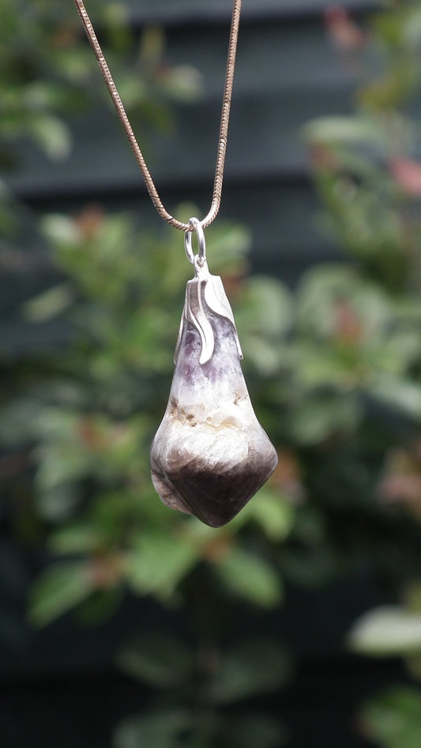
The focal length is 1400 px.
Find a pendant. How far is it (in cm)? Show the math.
Location: (208, 409)
Edge pixels: (193, 218), (212, 525)
Apparent size = √((212 - 193)² + (525 - 218)²) = 308 px
Actual size ≈ 4.9 cm
Distance from the camera = focal length · actual size / apparent size = 1400 · 4.9 / 308 = 22.3 cm
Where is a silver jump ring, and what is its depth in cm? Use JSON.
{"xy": [200, 242], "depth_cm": 22.5}
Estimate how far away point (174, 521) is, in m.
0.316
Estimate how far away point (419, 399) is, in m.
0.330
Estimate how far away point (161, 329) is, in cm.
32.4
